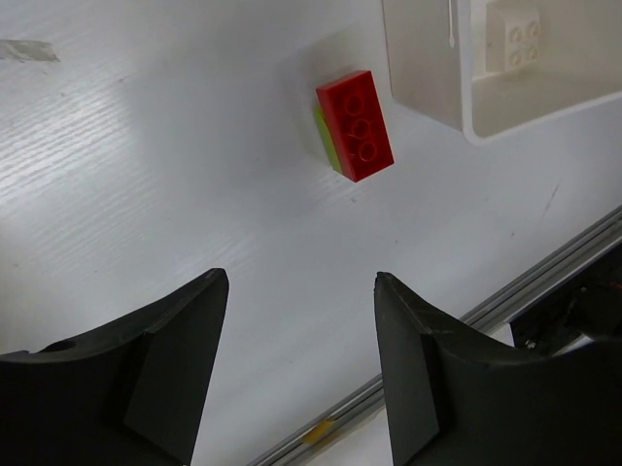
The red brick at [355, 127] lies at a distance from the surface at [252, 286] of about 14.9 centimeters.
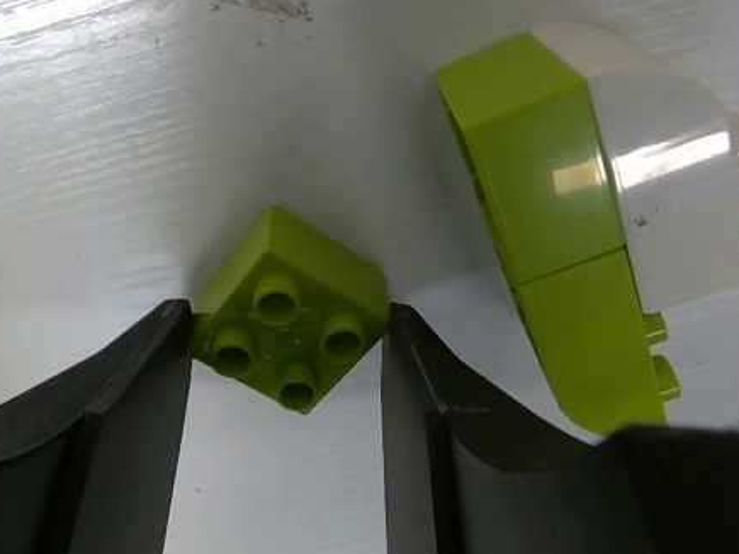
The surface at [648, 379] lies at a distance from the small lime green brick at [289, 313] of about 6.9 centimeters.
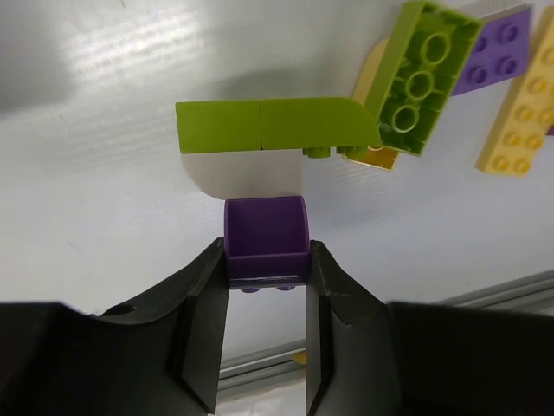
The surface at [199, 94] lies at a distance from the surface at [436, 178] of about 16.3 centimeters.
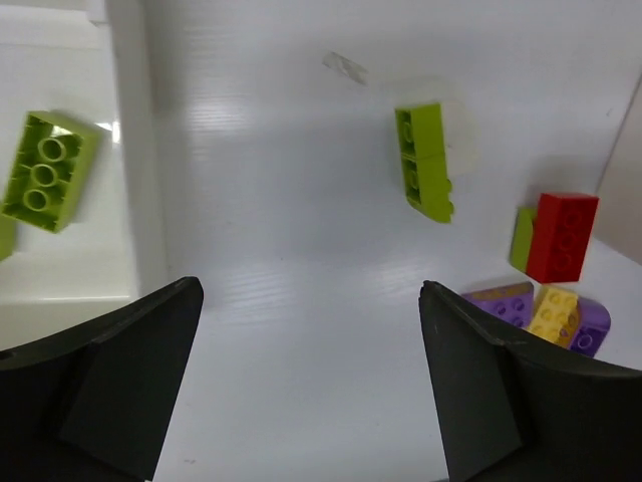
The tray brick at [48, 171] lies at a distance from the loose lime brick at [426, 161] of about 23.1 centimeters.
